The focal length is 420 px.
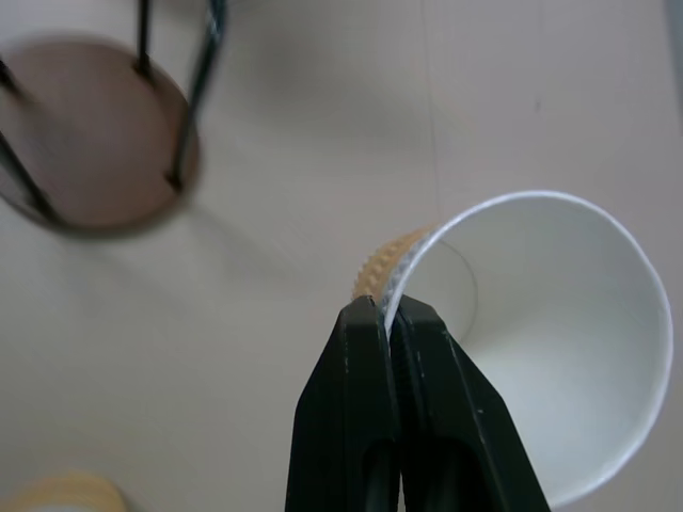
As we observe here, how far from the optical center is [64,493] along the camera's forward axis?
20.5 cm

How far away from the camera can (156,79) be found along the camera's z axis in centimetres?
24.5

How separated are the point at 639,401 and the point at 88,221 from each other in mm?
242

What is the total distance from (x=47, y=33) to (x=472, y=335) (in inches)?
10.46

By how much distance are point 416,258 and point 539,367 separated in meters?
0.059

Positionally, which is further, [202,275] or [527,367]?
[202,275]

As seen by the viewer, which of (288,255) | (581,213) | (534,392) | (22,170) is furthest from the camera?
(288,255)

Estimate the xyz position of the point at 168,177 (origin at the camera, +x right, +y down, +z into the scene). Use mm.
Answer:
(-97, -46, 243)

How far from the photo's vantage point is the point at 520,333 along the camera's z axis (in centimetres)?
12.6

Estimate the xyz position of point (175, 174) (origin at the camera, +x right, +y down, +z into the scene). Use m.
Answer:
(-0.092, -0.047, 0.240)

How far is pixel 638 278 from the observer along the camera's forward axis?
8.7cm

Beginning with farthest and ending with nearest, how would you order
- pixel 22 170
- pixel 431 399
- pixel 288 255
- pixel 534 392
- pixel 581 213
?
pixel 288 255 > pixel 22 170 > pixel 534 392 > pixel 581 213 > pixel 431 399

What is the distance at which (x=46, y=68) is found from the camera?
0.725ft

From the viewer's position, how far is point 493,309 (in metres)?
0.139

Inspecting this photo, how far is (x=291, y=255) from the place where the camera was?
0.274m

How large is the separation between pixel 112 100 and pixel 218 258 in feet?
0.347

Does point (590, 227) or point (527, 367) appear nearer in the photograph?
point (590, 227)

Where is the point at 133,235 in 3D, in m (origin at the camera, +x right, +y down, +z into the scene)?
(-0.113, -0.012, 0.234)

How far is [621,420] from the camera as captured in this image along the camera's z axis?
9.0 cm

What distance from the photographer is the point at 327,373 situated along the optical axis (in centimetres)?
6.7

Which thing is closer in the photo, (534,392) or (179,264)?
(534,392)

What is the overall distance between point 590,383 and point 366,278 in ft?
0.193

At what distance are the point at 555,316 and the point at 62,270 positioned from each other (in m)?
0.226
